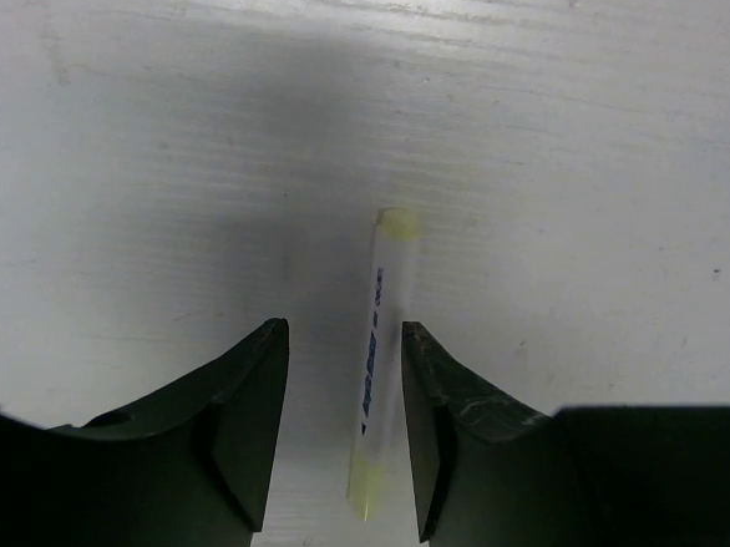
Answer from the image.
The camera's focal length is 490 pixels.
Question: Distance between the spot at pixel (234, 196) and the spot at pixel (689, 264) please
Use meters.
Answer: roughly 0.149m

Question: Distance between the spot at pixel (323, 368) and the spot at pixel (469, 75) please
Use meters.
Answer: roughly 0.103m

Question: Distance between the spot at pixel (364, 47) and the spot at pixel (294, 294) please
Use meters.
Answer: roughly 0.075m

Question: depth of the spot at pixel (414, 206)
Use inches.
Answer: The depth is 5.8in.

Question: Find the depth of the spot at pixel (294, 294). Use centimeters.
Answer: Roughly 15.6cm from the viewpoint.

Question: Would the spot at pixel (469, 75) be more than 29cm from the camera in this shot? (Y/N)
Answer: N.

